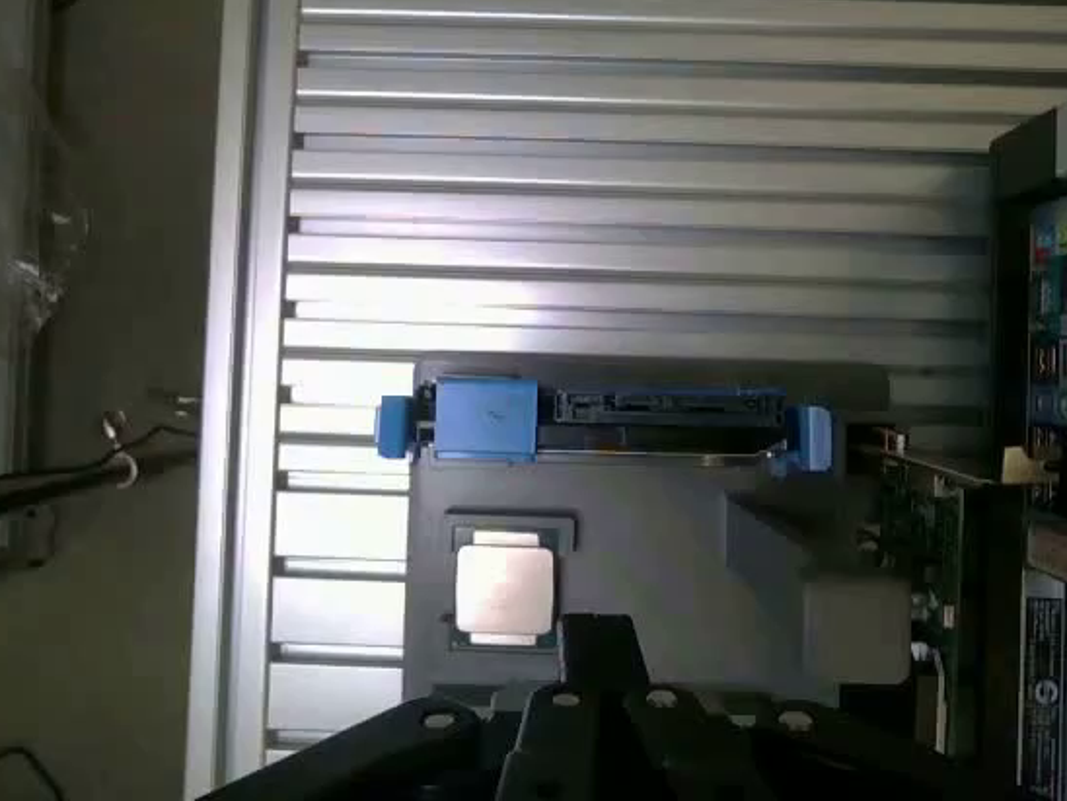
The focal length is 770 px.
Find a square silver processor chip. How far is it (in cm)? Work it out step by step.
Position in the image: (505, 585)
Endpoints: (505, 546), (505, 644)
Span in the image = 644 − 546 = 98 px
Real span ≈ 4.3 cm
Depth = focal length × real span ÷ span in the image = 770 × 4.3 ÷ 98 = 33.8 cm
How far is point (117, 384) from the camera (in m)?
1.19
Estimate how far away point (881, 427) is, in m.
0.30
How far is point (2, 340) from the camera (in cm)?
107.0
